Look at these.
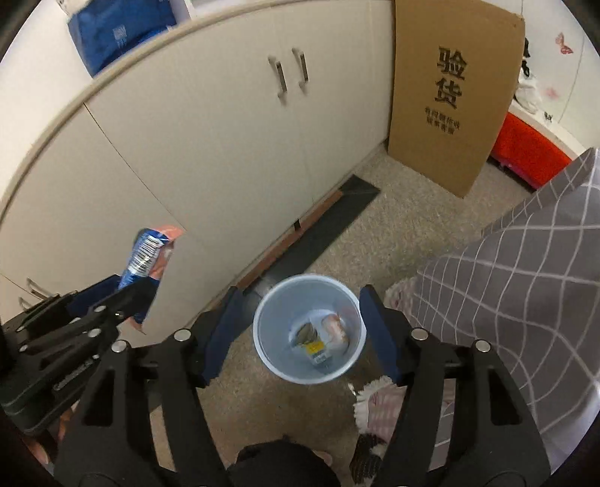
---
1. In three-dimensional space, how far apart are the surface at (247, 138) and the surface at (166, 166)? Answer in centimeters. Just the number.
19.7
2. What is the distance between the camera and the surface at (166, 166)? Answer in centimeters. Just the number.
39.2
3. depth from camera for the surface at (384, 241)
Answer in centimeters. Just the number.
86.5
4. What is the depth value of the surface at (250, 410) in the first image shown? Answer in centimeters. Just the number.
59.7
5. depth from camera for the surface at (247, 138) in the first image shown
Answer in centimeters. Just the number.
49.4
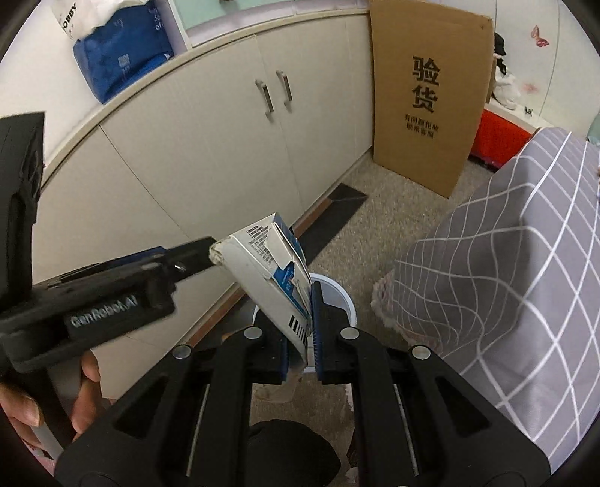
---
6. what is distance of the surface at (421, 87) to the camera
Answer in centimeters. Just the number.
65.7
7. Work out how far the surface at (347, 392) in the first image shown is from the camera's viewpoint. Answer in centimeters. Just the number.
60.9
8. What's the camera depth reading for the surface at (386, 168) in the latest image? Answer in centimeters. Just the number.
113.1
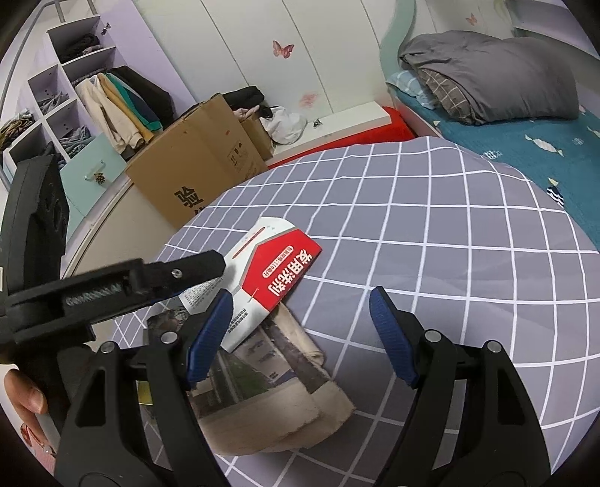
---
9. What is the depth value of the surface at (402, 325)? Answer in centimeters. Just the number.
7.9
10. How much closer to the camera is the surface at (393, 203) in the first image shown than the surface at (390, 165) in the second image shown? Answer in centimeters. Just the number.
14.6
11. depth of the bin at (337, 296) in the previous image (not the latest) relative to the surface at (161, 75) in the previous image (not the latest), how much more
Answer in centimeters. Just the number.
29.4
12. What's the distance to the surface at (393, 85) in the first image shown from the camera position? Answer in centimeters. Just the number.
77.2
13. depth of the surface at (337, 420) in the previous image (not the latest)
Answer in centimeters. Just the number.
57.6
